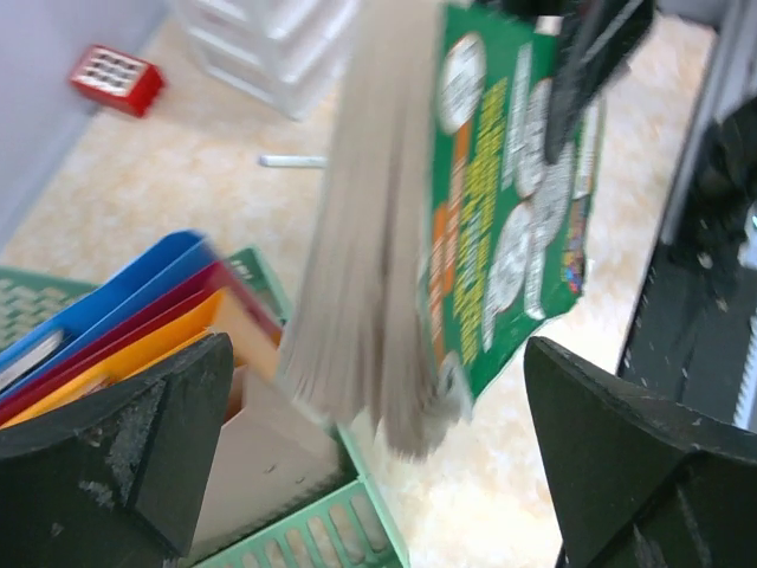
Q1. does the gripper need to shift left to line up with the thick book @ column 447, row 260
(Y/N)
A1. N

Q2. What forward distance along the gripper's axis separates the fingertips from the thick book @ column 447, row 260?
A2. It's 2.0 cm.

